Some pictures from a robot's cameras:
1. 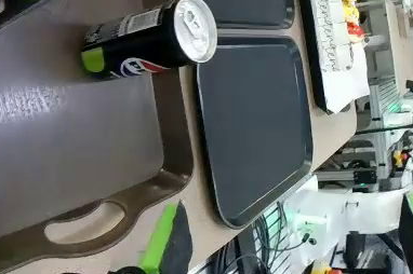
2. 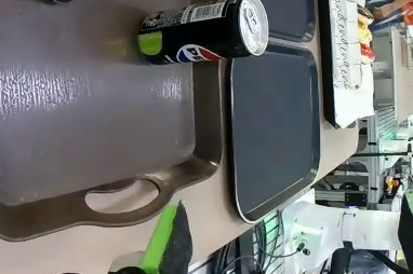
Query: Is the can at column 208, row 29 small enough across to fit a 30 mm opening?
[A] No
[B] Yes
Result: A
